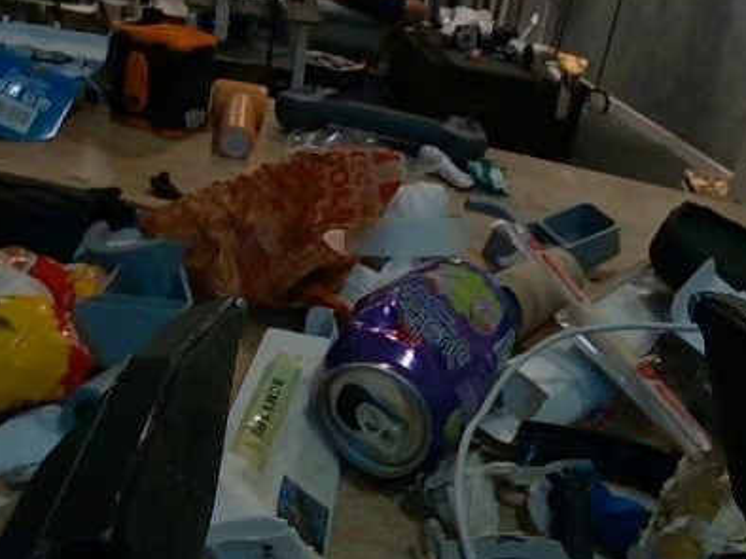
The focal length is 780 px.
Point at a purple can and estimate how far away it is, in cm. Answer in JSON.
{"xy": [419, 355], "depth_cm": 32.2}
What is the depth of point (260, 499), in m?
0.265
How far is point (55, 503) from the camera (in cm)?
6.9
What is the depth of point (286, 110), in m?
0.749
